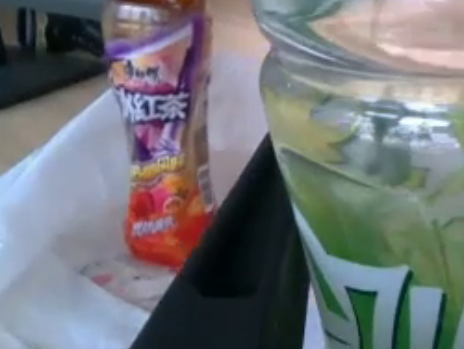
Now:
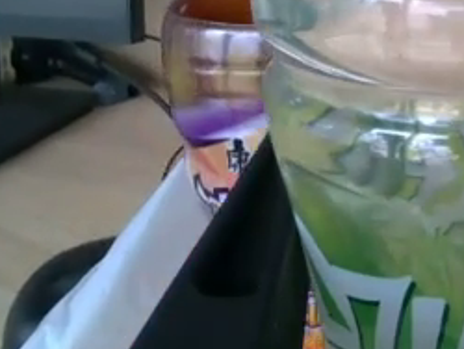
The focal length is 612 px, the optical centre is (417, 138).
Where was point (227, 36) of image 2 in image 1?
[117, 6]
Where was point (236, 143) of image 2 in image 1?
[116, 59]
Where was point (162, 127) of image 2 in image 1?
hidden
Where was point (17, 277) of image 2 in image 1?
hidden
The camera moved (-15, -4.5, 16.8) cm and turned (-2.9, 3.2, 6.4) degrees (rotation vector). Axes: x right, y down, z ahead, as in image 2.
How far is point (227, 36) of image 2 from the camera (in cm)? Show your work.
Same point in image 1: (117, 6)
Lens distortion: small
Without the rotation = (117, 6) rotated by (2.9, -3.2, -6.4) degrees = (54, 7)
Disparity in x = 54 - 227 = -173 px
Pixels from centre = 54 - 417 = -363 px
Depth = (focal length * move right - pixels from centre * move ahead) / disparity = (612 * (-15) - (-363) * 16.8) / (-173) = (-9180 - (-6098.4)) / (-173) = -3081.6 / (-173) = 17.8 cm
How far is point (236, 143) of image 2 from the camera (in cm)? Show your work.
Same point in image 1: (116, 59)
Lens distortion: small
Without the rotation = (116, 59) rotated by (2.9, -3.2, -6.4) degrees = (61, 62)
Disparity in x = 61 - 236 = -175 px
Pixels from centre = 61 - 417 = -356 px
Depth = (focal length * move right - pixels from centre * move ahead) / disparity = (612 * (-15) - (-356) * 16.8) / (-175) = (-9180 - (-5980.8)) / (-175) = -3199.2 / (-175) = 18.3 cm
